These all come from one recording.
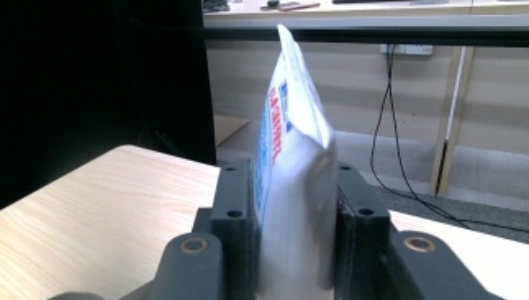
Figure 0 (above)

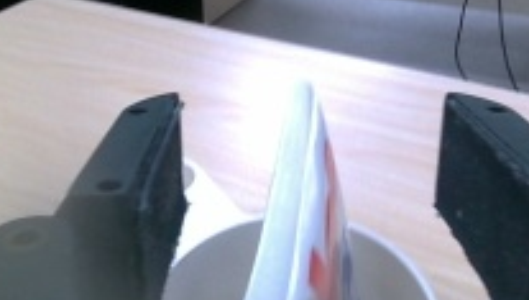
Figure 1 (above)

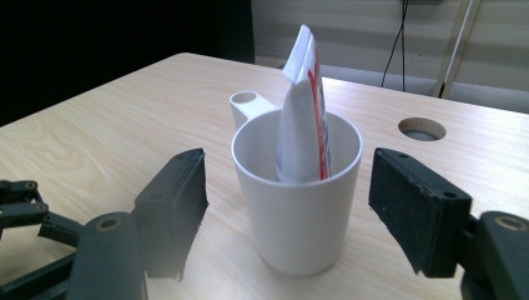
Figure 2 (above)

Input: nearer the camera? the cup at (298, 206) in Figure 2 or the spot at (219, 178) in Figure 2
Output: the cup at (298, 206) in Figure 2
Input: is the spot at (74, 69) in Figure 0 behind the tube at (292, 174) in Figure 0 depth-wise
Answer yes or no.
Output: yes
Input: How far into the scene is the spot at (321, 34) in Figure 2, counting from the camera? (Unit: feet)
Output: 5.0 feet
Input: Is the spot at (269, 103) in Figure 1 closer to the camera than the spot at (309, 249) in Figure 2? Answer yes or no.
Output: no
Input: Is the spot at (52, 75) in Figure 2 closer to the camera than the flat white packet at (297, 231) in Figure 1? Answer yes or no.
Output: no
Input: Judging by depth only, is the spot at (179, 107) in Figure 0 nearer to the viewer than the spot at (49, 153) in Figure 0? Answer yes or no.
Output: no
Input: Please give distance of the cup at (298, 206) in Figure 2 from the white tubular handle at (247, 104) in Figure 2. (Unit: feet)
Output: 0.3 feet
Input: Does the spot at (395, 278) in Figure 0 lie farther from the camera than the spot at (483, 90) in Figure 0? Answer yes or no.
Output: no
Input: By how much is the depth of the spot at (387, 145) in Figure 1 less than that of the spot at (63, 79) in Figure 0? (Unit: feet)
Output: 3.2 feet
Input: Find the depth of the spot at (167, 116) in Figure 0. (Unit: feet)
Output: 5.3 feet
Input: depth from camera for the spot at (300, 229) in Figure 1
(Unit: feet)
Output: 0.3 feet
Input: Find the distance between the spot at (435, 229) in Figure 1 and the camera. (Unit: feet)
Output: 1.0 feet
